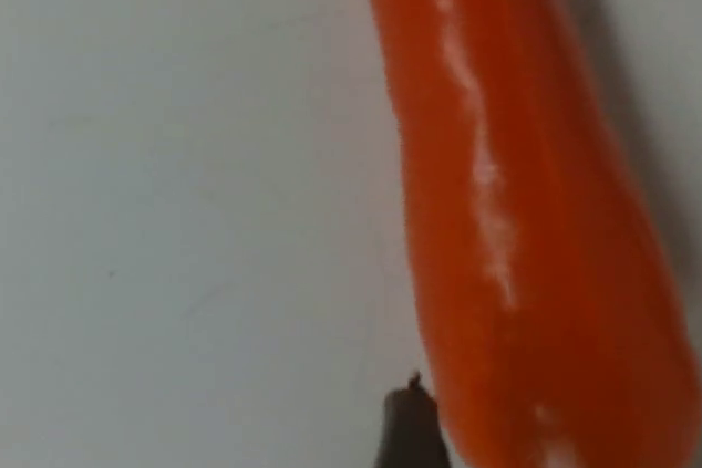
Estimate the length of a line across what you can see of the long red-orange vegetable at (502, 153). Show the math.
Real size: about 3.3 cm
Edge pixels: (403, 180), (606, 126)
Size in the image = sqrt((606 - 403)^2 + (180 - 126)^2) = 210 px
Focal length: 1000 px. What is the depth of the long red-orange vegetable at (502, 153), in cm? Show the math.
Distance from the camera = focal length * real size / size in the image = 1000 * 3.3 / 210 = 15.7 cm
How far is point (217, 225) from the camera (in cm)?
18.0
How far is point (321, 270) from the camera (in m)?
0.18
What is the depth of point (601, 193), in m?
0.15
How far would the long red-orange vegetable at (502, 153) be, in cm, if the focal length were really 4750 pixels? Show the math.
Distance from the camera = focal length * real size / size in the image = 4750 * 3.3 / 210 = 74.6 cm
